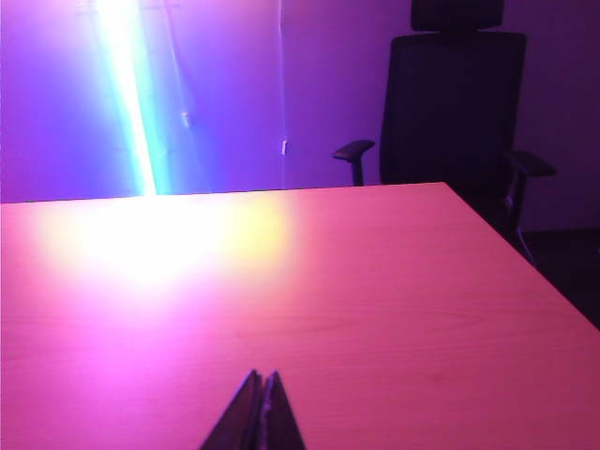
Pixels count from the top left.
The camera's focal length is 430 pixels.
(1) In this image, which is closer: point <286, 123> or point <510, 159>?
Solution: point <510, 159>
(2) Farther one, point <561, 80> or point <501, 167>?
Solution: point <561, 80>
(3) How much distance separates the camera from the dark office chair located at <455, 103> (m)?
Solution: around 1.44 m
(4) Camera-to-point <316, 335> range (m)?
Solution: around 0.38 m
